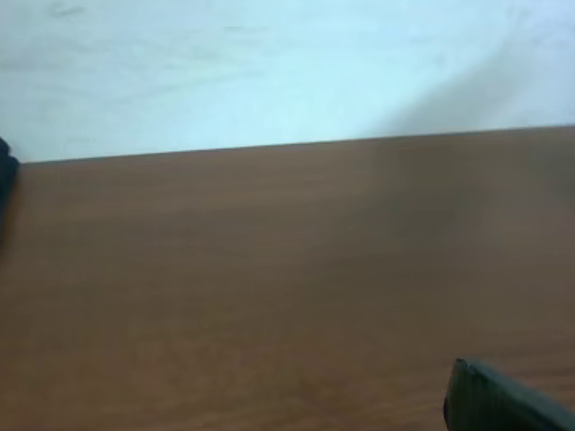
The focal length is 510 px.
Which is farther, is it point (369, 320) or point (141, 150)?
point (141, 150)

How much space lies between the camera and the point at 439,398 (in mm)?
331

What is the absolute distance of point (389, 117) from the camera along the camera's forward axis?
0.70 m

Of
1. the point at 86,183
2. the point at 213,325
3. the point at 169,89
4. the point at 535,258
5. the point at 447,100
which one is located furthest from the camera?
the point at 447,100

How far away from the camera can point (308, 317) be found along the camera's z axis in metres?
0.38

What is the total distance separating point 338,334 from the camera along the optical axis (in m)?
0.37

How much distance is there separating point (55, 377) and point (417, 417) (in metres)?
0.23

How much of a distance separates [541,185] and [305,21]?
0.32 meters

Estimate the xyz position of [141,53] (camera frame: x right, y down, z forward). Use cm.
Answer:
(-16.7, -18.6, 56.1)

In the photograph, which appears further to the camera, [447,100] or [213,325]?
[447,100]

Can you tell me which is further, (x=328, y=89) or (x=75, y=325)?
(x=328, y=89)

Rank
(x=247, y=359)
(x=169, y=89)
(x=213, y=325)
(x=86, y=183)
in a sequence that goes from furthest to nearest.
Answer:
1. (x=169, y=89)
2. (x=86, y=183)
3. (x=213, y=325)
4. (x=247, y=359)

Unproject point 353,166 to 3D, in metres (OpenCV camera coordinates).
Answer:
(0.076, -0.059, 0.624)

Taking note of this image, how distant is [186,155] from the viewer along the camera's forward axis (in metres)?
0.63

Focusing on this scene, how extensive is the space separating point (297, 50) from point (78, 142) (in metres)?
0.29

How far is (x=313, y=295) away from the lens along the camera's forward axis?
0.41 metres

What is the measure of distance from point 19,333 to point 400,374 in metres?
0.27

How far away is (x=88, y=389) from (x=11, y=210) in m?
0.27

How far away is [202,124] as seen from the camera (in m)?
0.62

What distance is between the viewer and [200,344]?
35.1 centimetres

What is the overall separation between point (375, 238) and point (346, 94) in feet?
0.81

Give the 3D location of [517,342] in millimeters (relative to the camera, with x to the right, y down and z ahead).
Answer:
(158, 88, 382)

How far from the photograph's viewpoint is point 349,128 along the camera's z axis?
68.7cm
